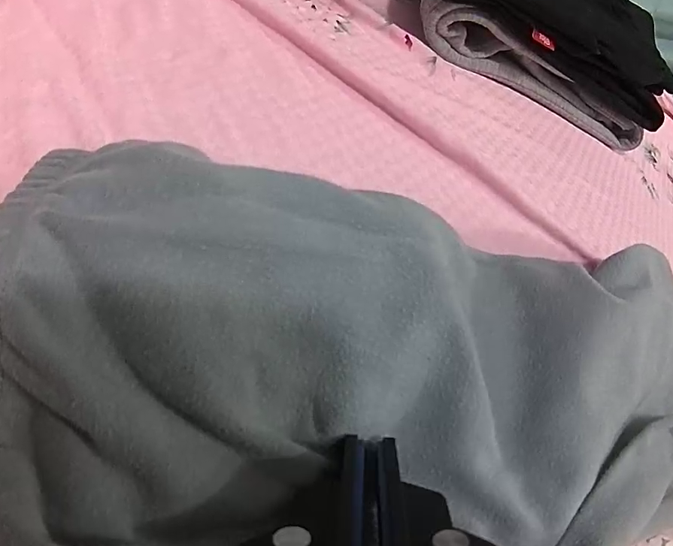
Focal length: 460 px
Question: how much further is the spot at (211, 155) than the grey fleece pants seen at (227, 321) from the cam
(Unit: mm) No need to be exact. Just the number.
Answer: 76

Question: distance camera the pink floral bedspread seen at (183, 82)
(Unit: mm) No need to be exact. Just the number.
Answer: 202

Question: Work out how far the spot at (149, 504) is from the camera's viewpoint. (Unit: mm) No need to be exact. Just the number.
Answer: 88

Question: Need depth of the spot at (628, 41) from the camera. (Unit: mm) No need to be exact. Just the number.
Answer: 308

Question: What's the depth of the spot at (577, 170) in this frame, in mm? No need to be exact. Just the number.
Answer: 320

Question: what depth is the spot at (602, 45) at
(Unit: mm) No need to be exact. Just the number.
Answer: 285

